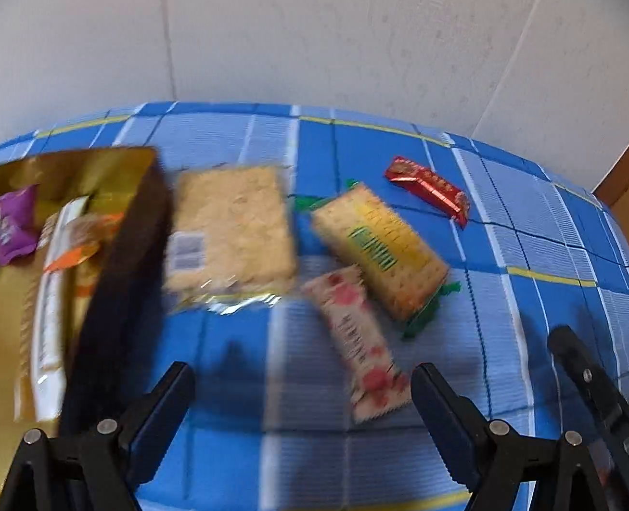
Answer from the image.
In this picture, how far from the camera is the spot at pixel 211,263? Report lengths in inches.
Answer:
5.9 in, roughly.
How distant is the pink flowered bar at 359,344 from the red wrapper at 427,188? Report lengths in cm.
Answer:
Roughly 14.2 cm in a straight line.
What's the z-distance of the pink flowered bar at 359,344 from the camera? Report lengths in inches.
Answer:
I'd say 5.7 in.
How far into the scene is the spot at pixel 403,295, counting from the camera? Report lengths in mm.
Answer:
Roughly 161 mm from the viewpoint.
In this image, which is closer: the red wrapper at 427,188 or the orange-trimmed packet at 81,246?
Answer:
The orange-trimmed packet.
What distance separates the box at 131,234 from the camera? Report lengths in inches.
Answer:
5.2 in or so.
